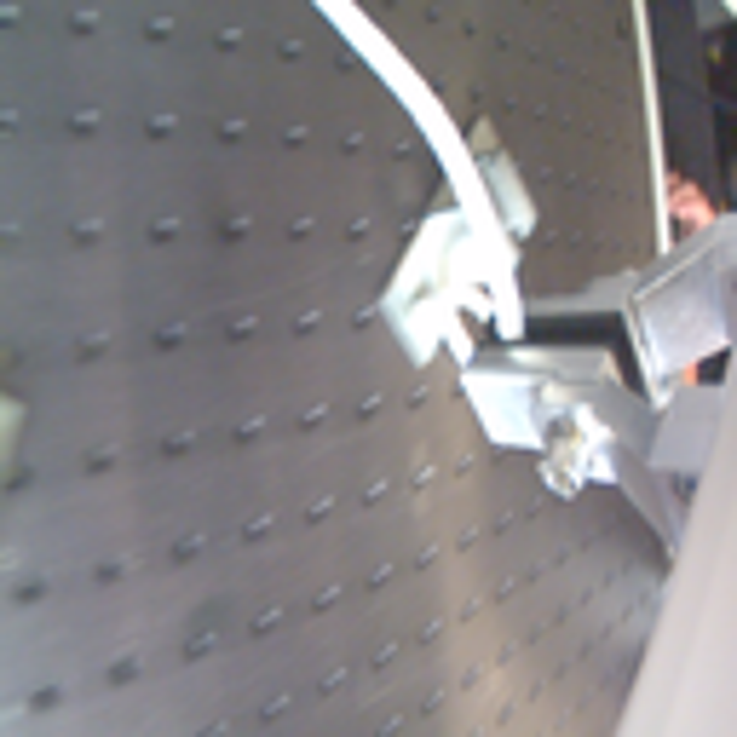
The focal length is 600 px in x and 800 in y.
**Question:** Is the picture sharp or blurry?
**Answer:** Blurry

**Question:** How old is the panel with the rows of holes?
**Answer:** Can't tell from the photo

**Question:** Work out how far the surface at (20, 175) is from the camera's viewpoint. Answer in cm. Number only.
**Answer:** 15

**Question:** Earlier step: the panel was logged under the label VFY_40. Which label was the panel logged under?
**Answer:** VFY_40

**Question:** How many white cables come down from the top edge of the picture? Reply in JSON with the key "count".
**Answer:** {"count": 1}

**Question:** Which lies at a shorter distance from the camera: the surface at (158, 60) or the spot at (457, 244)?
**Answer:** surface at (158, 60)

